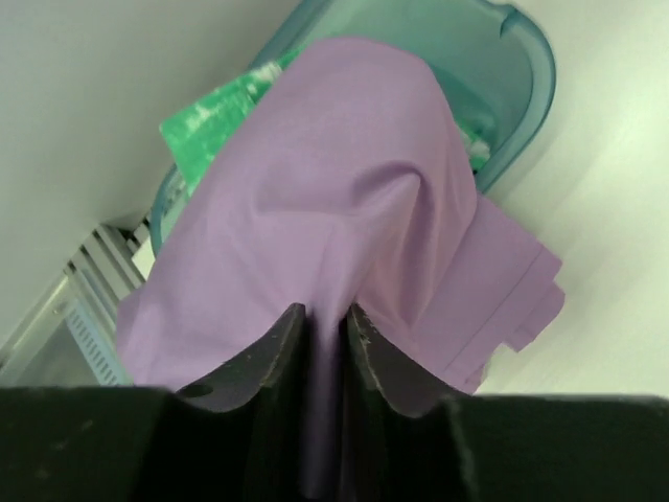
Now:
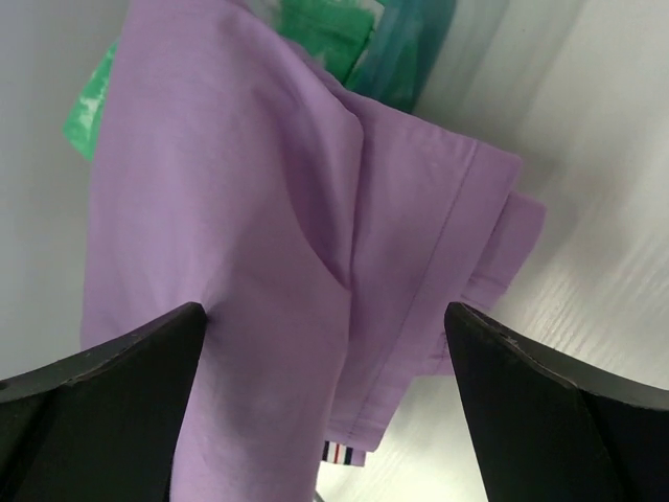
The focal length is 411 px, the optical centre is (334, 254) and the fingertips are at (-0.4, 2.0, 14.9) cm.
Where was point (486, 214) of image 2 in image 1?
[539, 289]
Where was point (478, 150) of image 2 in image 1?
[542, 249]
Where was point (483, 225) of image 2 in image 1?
[536, 295]
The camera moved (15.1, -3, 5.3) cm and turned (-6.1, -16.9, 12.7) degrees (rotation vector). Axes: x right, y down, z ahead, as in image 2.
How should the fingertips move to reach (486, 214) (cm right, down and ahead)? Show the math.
Match in image 1: (539, 289)
Lens distortion: small
Without the rotation = (539, 289) rotated by (6.1, 16.9, -12.7) degrees = (721, 176)
Parallax in x = 721 - 486 = 235 px
Pixels from centre = 721 - 334 = 387 px
Depth = (focal length × move right - pixels from centre × move ahead) / parallax = (411 × 15.1 - 387 × 5.3) / 235 = (6206.1 - 2051.1) / 235 = 4155 / 235 = 17.7 cm
Right of the camera = (x - centre x) × depth / focal length = (486 - 334) × 17.7 / 411 = 6.5 cm
Down from the camera = (y - centre y) × depth / focal length = (214 - 254) × 17.7 / 411 = -1.7 cm
Offset = (right, down, depth) - fingertips = (6.5, -1.7, 17.7) - (-0.4, 2.0, 14.9) = (6.9, -3.7, 2.8) cm
Would closing now pinch that exact spot? no
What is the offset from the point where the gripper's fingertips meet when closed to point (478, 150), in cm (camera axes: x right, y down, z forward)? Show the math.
Match in image 1: (542, 249)
Lens distortion: small
Without the rotation = (542, 249) rotated by (6.1, 16.9, -12.7) degrees = (717, 126)
Parallax in x = 717 - 478 = 239 px
Pixels from centre = 717 - 334 = 383 px
Depth = (focal length × move right - pixels from centre × move ahead) / parallax = (411 × 15.1 - 383 × 5.3) / 239 = (6206.1 - 2029.9) / 239 = 4176.2 / 239 = 17.5 cm
Right of the camera = (x - centre x) × depth / focal length = (478 - 334) × 17.5 / 411 = 6.1 cm
Down from the camera = (y - centre y) × depth / focal length = (150 - 254) × 17.5 / 411 = -4.4 cm
Offset = (right, down, depth) - fingertips = (6.1, -4.4, 17.5) - (-0.4, 2.0, 14.9) = (6.5, -6.4, 2.6) cm
Would closing now pinch that exact spot? no
